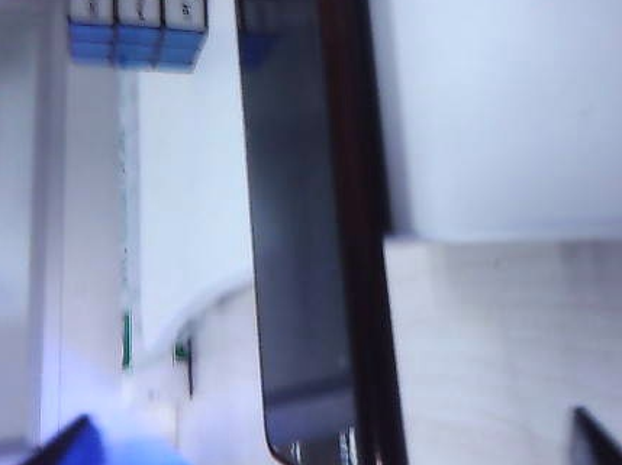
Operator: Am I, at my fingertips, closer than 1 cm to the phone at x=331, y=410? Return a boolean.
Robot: False
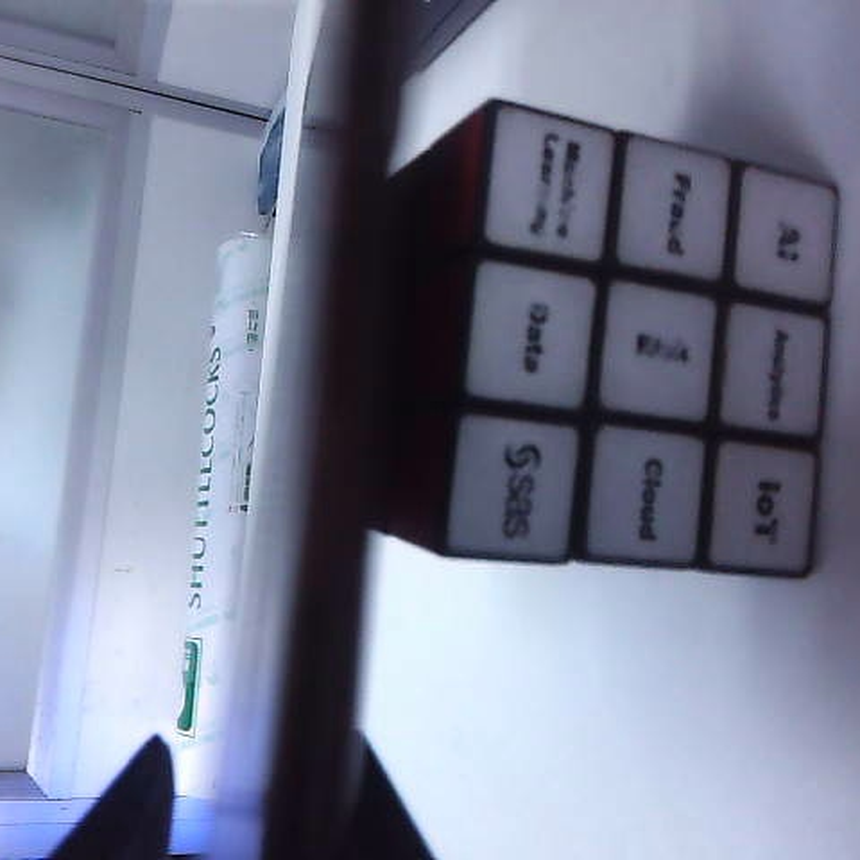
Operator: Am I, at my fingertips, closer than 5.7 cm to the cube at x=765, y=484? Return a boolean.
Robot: False
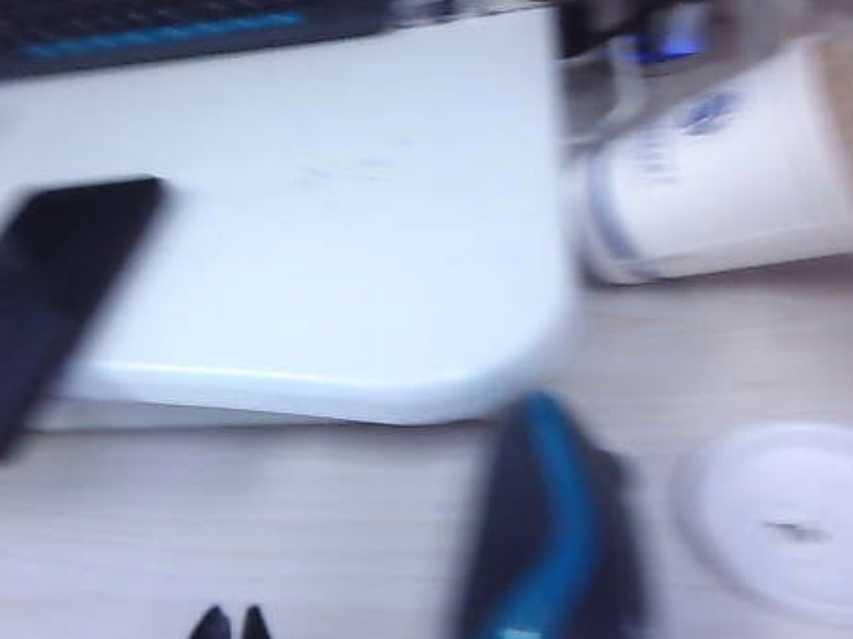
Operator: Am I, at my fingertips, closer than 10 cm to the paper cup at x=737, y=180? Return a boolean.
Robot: False
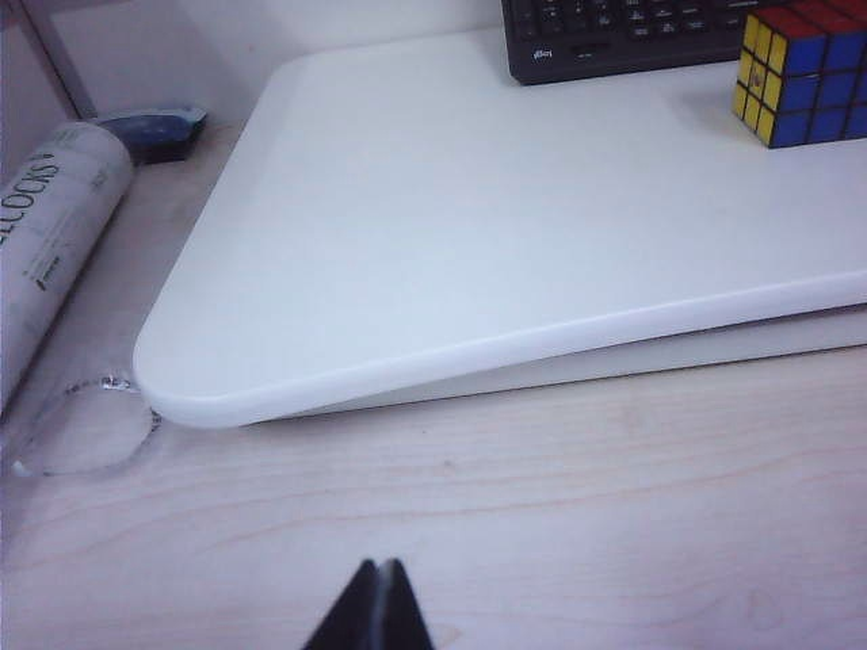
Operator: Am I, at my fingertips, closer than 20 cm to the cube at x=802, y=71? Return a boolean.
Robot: False
